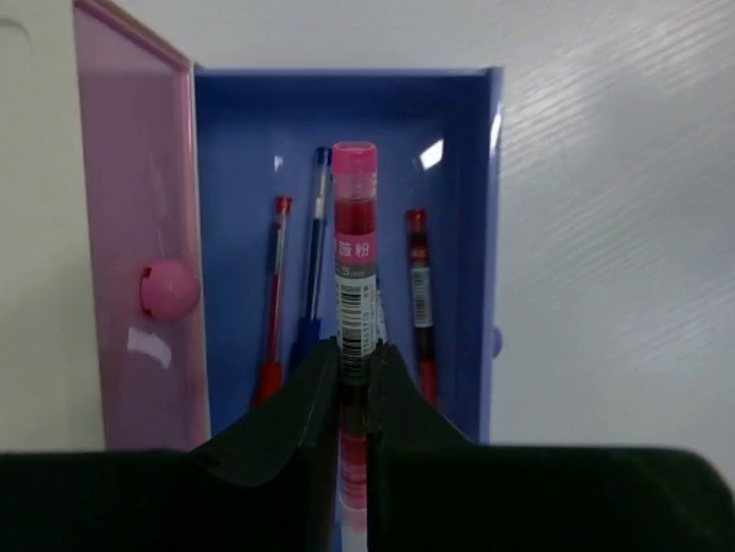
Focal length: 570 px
1. closer one? the surface at (x=33, y=418) / the surface at (x=602, y=320)
Answer in a sentence.
Looking at the surface at (x=33, y=418) and the surface at (x=602, y=320), the camera sits closer to the surface at (x=33, y=418).
2. Does the surface at (x=504, y=220) sit beyond the 9 inches mark from the camera? Answer yes or no.
Yes.
3. camera to the surface at (x=533, y=402) longer than camera to the surface at (x=114, y=104)? Answer yes or no.
Yes.
4. distance from camera to the surface at (x=731, y=155)? Answer in a sentence.
Relative to the camera, the surface at (x=731, y=155) sits at a depth of 10.8 inches.
5. What is the distance between the surface at (x=392, y=162) and the surface at (x=731, y=155), measured point to point? Answer in a sentence.
The vector from the surface at (x=392, y=162) to the surface at (x=731, y=155) has a length of 6.6 inches.
6. In this picture, how far from the camera is the surface at (x=392, y=162)? Answer in a sentence.
The camera sees the surface at (x=392, y=162) at a depth of 11.0 inches.
7. What is the true 3D distance from the surface at (x=602, y=320) to the surface at (x=533, y=402)? Answer in a sentence.
The estimated distance from the surface at (x=533, y=402) to the surface at (x=602, y=320) is 2.2 inches.
